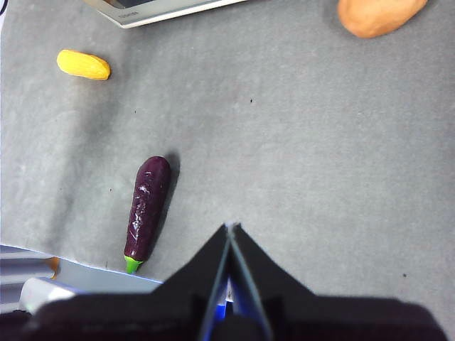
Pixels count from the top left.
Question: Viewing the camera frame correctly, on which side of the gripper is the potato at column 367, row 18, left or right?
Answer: Right.

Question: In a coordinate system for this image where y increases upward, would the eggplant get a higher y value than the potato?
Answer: No.

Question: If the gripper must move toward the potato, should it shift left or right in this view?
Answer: Right.

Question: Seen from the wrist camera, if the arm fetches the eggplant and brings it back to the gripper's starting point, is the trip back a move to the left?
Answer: No.

